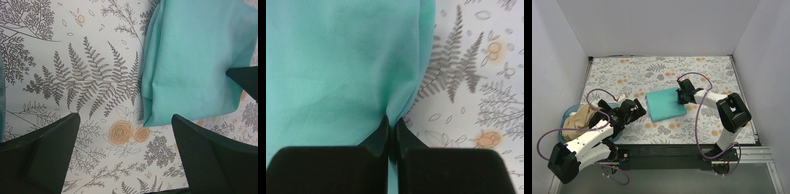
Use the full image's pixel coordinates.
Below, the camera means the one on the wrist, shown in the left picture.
Q1. Robot, how far are your fingertips from the teal shirt at (193, 56), in centimetres? Round it. Tell me briefly.
A1. The fingertips are 16 cm from the teal shirt at (193, 56).

